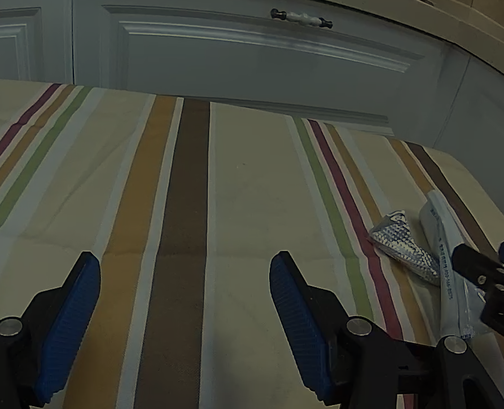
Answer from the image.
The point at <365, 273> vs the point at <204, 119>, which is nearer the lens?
the point at <365, 273>

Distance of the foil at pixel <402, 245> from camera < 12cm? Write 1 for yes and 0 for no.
0

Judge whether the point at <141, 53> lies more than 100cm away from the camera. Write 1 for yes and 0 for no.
0

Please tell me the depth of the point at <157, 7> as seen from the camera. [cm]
~48.0cm

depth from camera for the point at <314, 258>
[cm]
~23.5cm

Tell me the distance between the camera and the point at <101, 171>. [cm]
~25.0cm

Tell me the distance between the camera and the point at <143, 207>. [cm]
~23.3cm

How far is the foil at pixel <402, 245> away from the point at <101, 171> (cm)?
~23.6cm

